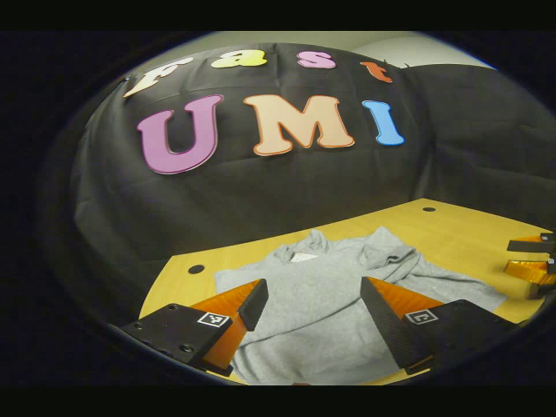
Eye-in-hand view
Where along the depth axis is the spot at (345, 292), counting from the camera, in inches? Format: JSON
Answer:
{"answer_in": 10.7}
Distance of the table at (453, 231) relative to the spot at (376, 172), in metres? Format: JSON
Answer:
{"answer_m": 0.398}
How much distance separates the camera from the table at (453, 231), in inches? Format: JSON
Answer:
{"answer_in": 14.8}
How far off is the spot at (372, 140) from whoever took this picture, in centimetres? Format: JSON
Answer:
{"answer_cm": 61.2}
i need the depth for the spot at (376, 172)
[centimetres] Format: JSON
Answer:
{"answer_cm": 64.5}
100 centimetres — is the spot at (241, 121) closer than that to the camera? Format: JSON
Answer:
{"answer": true}
